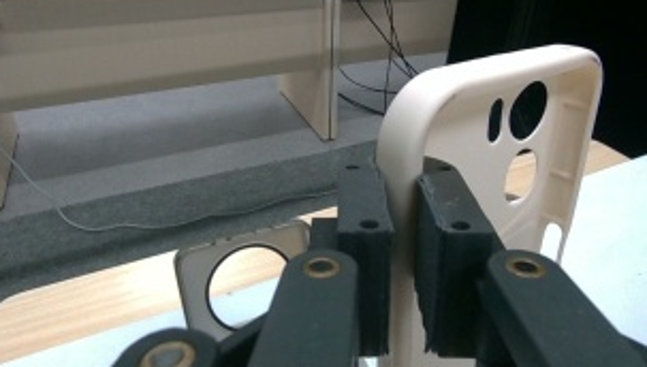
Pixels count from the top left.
In this photo, of the point at column 229, row 173 and the point at column 432, row 205, the more distant one is the point at column 229, row 173.
The distance from the camera to the point at column 323, row 7 is 1.6 metres.
The range from the camera to the point at column 231, row 118 is 2.1 metres.
The z-distance from the camera to the point at column 635, row 52 is 1.1 metres.
Comparing how far the point at column 436, row 208 and the point at column 359, row 137 are from the camera, the nearer is the point at column 436, row 208.
